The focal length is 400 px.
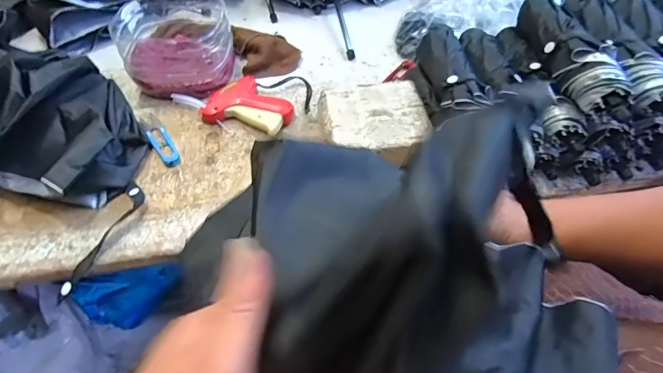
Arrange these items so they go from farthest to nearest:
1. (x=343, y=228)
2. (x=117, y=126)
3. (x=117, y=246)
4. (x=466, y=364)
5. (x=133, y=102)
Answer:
(x=133, y=102) > (x=117, y=126) > (x=117, y=246) > (x=343, y=228) > (x=466, y=364)

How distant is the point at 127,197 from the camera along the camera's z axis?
49.1 cm

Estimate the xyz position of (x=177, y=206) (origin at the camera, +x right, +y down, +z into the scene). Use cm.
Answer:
(-19.2, 2.5, 49.3)

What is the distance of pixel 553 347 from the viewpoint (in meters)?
0.237

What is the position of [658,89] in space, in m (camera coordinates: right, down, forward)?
(0.339, -0.101, 0.410)

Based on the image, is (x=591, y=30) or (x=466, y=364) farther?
(x=591, y=30)

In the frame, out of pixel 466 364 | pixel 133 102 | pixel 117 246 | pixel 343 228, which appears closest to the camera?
pixel 466 364

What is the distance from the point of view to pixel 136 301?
2.691ft

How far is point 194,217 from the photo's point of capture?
480 mm

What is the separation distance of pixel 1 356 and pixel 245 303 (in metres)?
0.777

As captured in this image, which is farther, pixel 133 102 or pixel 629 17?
pixel 133 102

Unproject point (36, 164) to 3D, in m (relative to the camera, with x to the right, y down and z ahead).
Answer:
(-0.366, -0.028, 0.490)

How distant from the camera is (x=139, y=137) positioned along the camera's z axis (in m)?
0.532

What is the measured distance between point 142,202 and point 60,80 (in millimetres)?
187

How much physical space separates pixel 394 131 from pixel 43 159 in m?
0.440

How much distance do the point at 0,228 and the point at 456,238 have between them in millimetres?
556

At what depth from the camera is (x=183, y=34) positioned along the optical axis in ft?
2.229

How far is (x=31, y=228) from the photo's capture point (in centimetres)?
47.6

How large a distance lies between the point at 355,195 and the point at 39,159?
45.1cm

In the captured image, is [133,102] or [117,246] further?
[133,102]

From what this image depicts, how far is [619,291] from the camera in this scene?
0.447 m

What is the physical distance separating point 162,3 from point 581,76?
2.313 feet

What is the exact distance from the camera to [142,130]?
554mm
